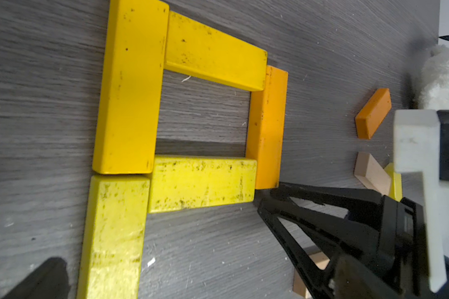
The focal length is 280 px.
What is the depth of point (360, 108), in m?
0.364
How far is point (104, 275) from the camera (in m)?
0.138
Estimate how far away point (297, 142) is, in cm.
27.1
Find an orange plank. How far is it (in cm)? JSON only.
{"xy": [268, 102], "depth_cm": 21.7}
